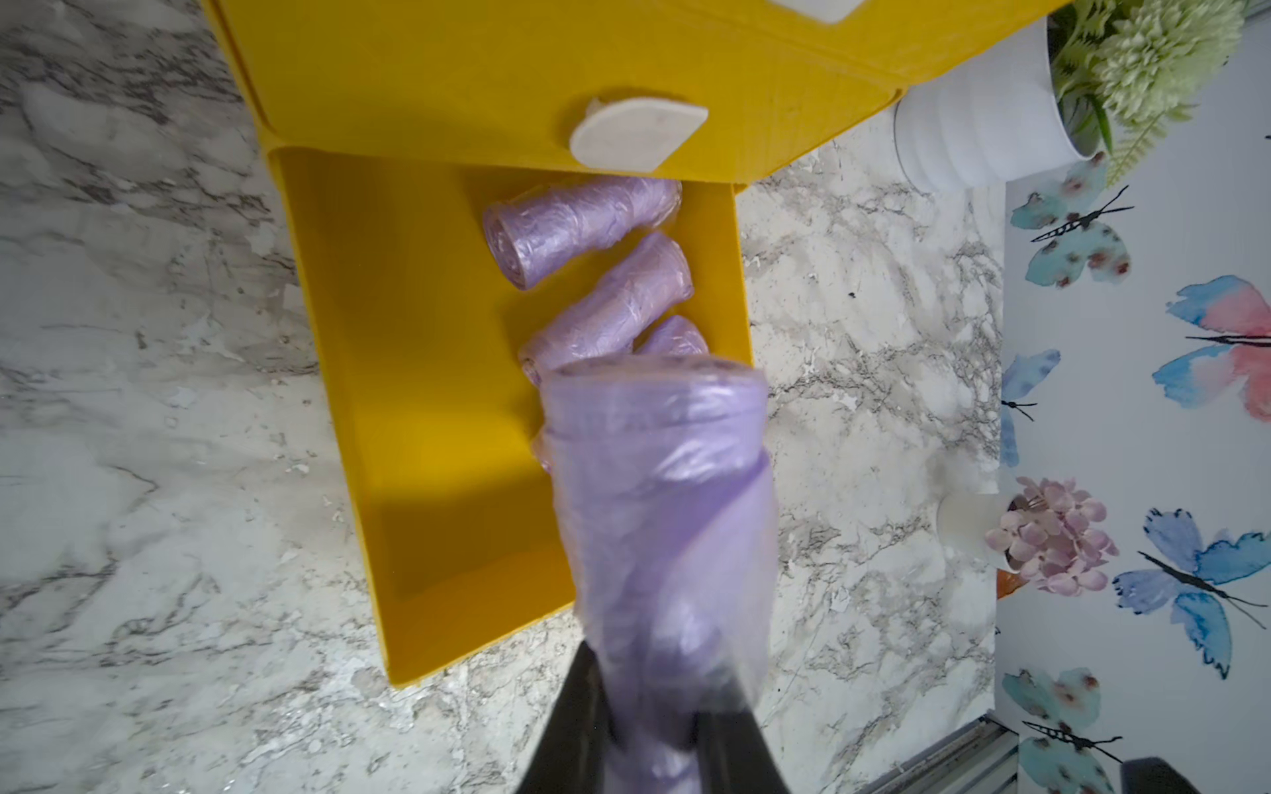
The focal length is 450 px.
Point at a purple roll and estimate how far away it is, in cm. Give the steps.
Location: (646, 282)
Edge pixels: (588, 294), (631, 343)
Size in the image = √((631 - 588)² + (343 - 294)²) = 65 px
Actual size ≈ 3.1 cm
Depth = focal length × actual size / size in the image = 450 × 3.1 / 65 = 21.5 cm
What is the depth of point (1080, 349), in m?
0.504
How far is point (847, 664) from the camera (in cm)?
37.4
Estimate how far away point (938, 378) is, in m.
0.454
